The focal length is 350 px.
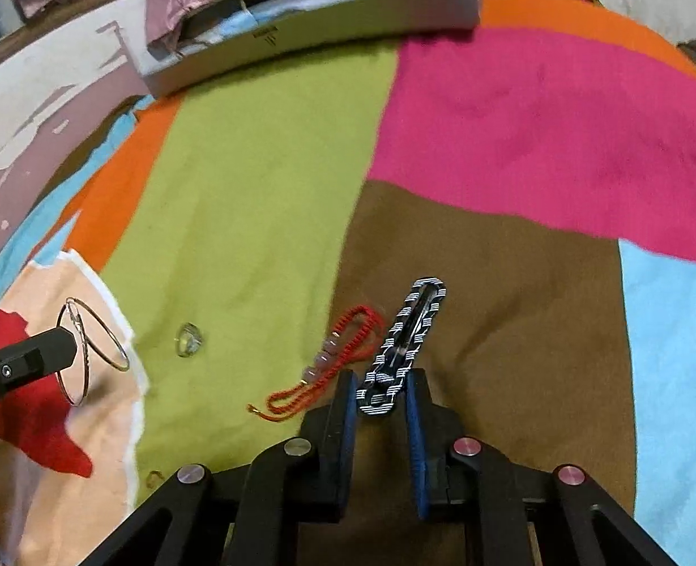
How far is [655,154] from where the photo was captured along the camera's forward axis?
136mm

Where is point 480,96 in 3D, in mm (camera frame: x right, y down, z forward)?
(76, -112, 175)

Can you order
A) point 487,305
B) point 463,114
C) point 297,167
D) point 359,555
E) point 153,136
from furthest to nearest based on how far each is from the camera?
point 153,136, point 297,167, point 463,114, point 487,305, point 359,555

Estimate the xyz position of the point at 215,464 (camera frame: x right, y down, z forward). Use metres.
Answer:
(-0.062, 0.082, 0.136)

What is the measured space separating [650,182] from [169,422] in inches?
11.77

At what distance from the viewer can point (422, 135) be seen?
0.180 metres

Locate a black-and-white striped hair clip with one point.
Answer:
(407,333)

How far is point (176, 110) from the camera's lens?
283mm

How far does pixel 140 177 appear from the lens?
270 millimetres

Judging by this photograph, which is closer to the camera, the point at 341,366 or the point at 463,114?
the point at 341,366

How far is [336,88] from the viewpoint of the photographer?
0.695 feet

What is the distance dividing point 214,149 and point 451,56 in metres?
0.182

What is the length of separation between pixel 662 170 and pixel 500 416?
0.176 meters

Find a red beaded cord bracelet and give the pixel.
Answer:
(328,362)

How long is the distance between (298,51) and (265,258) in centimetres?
18.3

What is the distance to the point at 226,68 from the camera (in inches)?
9.94

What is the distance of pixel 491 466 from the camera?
65 millimetres

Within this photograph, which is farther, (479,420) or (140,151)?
(140,151)

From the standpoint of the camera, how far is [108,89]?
2.632 feet
